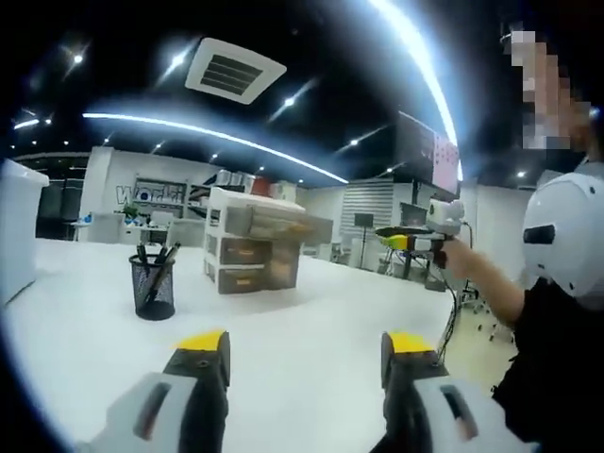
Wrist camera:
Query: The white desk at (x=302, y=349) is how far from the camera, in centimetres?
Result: 26.0cm.
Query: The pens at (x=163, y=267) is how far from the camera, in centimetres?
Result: 25.6cm.
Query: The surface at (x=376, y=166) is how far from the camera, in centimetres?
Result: 456.9cm.
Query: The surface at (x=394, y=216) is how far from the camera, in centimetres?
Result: 485.2cm.
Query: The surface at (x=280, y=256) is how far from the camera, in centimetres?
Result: 51.0cm.
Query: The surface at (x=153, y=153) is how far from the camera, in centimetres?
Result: 368.7cm.
